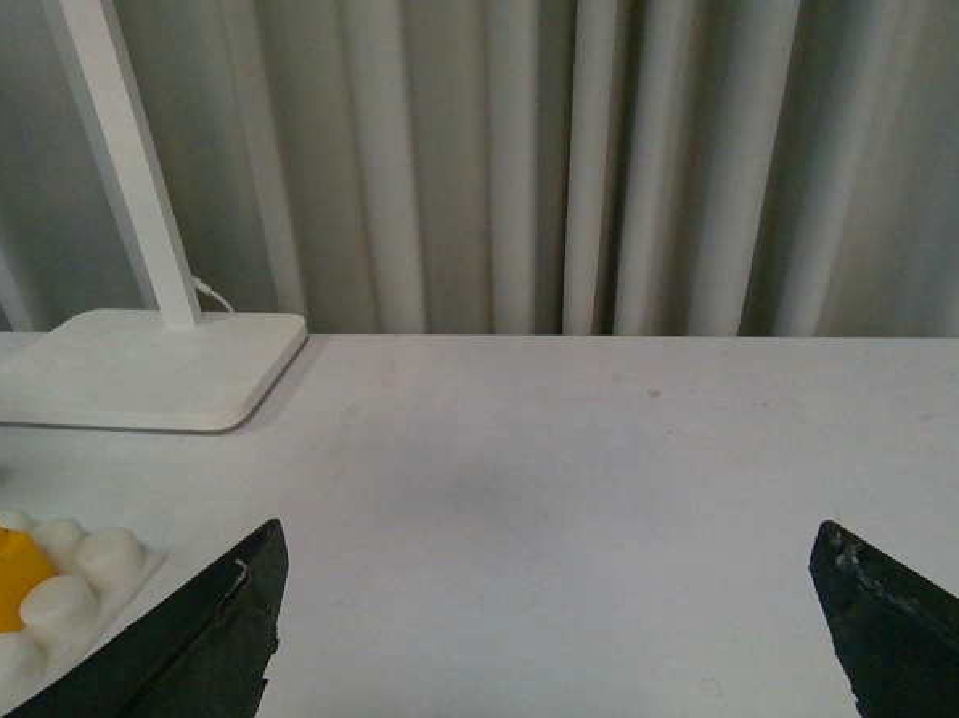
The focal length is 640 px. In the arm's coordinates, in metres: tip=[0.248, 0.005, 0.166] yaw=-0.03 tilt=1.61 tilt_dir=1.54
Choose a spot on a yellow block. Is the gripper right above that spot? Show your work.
Yellow block: pixel (10, 566)
Going straight down, the gripper lands: below the image
Gap right in the image ≈ -0.213 m
Gap up in the image ≈ 0.125 m
Image right, in the arm's axes = (cos(yaw), sin(yaw)) = (cos(-0.03), sin(-0.03)) = (1.000, -0.030)
Image up, in the arm's axes = (-sin(yaw), cos(yaw)) = (0.030, 1.000)
Move = gap right × image right + gap up × image up = -0.213 × (1.000, -0.030) + 0.125 × (0.030, 1.000) = (-0.209, 0.131) m
Goal = tip + move = (0.248, 0.005) + (-0.209, 0.131) = (0.039, 0.136) m
Length of the move = √((-0.209)² + 0.131²) = 0.247 m
Lined up (within 0.02 m)? 0.247 ≥ 0.02, so no
